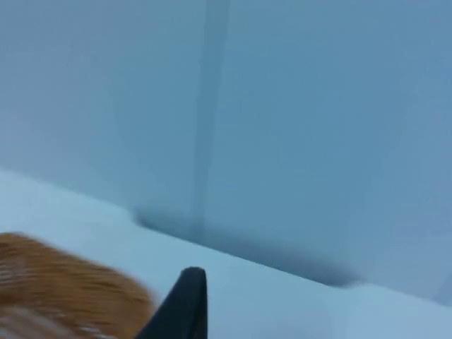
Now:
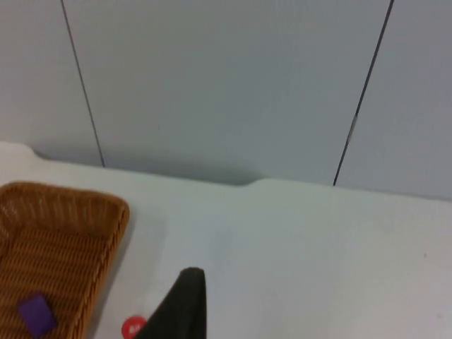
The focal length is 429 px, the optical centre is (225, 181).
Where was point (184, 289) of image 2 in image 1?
on the gripper
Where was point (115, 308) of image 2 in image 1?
out of view
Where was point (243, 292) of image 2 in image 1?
out of view
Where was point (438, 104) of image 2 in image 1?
out of view
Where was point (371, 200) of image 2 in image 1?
out of view
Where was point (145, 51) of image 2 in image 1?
[251, 141]
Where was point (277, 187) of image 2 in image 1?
[363, 285]
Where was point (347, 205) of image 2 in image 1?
[440, 316]
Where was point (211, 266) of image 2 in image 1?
out of view
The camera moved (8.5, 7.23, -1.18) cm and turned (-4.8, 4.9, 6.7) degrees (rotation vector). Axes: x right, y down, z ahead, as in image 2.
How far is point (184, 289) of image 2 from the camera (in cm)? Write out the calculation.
In image 1: it moves with the camera, so can't triangulate
Depth ≈ 10.0 cm
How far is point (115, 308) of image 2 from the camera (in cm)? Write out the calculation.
In image 1: out of view, so can't triangulate
Depth ≈ 56.5 cm
